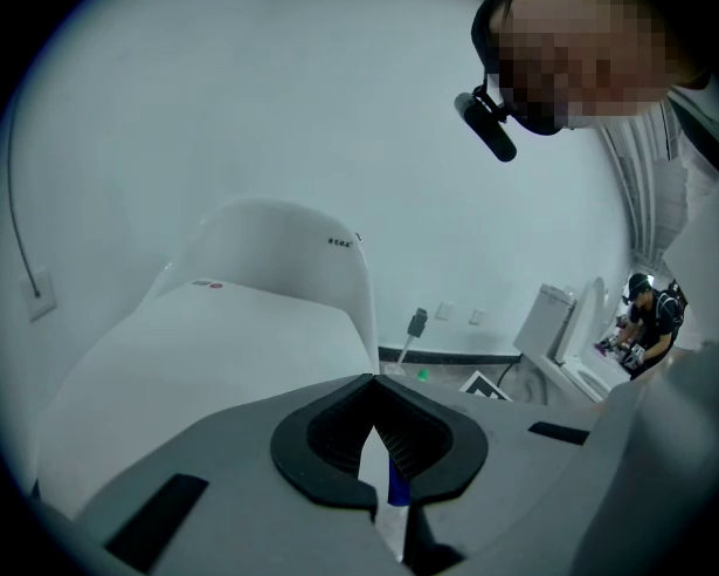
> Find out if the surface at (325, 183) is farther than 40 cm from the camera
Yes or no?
yes
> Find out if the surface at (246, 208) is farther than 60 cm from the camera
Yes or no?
no
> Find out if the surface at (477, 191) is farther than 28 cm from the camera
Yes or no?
yes
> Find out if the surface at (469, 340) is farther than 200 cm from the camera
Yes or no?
no
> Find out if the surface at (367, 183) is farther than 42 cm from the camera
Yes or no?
yes
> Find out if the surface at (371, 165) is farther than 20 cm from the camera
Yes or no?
yes
